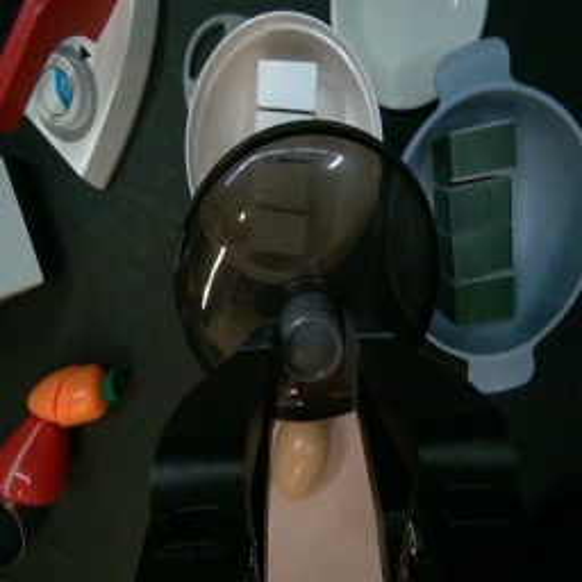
toy iron pixel: (80, 80)
can see the white pot: Yes
carrot position in the image: (69, 392)
white plate pixel: (419, 35)
point (205, 478) range from camera: 0.071m
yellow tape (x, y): Not found
